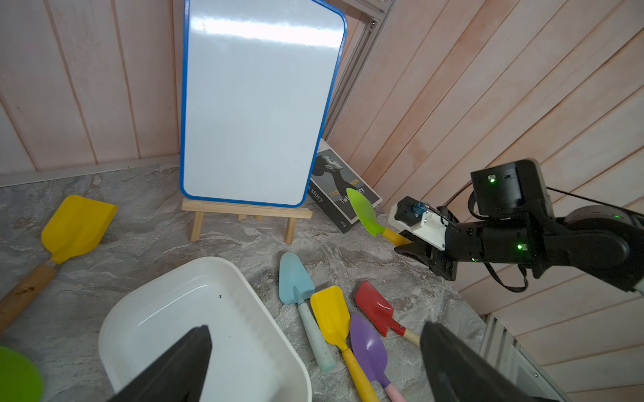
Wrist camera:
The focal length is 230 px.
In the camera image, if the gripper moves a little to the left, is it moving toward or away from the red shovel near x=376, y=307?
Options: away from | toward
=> away from
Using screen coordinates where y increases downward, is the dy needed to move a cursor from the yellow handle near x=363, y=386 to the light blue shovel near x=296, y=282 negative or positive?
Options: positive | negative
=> negative
